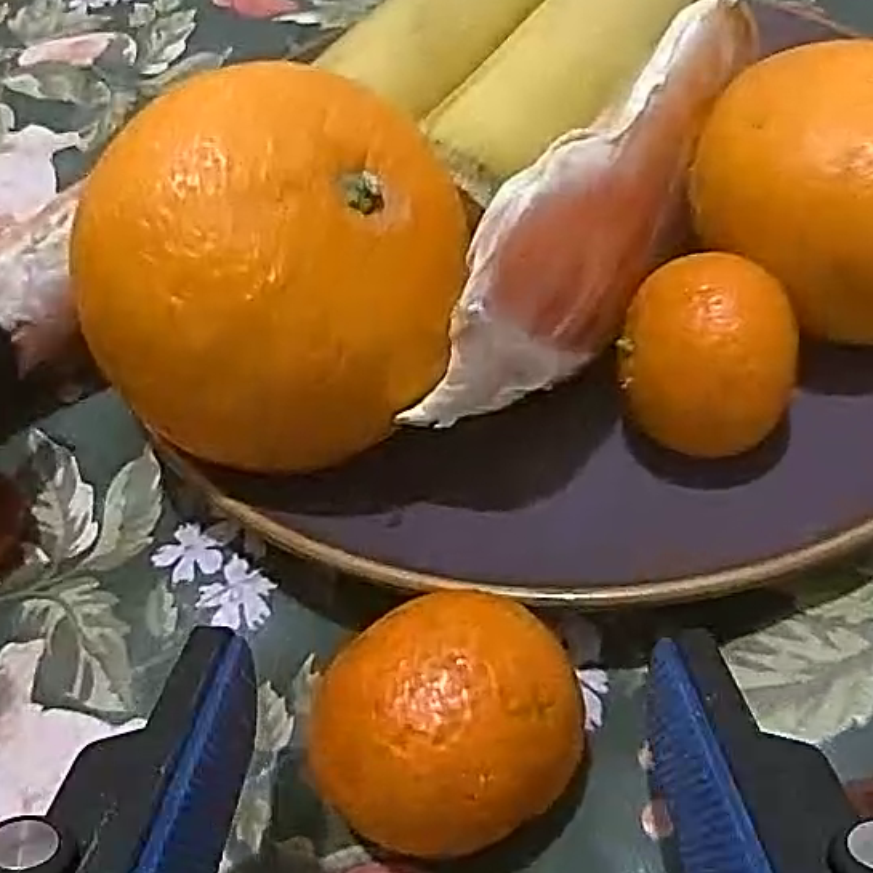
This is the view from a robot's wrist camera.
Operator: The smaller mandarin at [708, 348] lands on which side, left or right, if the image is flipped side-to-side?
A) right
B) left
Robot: B
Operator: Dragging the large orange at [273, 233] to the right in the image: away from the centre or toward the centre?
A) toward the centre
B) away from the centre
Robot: A
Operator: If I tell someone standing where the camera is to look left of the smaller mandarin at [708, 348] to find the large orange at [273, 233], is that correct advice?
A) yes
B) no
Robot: A
